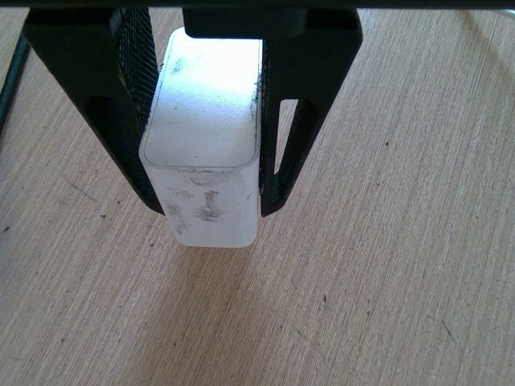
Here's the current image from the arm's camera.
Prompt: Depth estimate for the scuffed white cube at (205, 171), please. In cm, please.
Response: 8 cm

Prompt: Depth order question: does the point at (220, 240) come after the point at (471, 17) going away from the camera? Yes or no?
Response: No

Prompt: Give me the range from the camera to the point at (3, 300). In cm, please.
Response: 15 cm

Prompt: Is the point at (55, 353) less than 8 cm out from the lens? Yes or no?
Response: No

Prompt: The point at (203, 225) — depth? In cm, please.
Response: 10 cm

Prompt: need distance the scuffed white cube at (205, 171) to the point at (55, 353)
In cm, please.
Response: 11 cm

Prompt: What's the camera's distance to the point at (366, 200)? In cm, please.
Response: 15 cm

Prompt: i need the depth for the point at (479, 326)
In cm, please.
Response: 14 cm

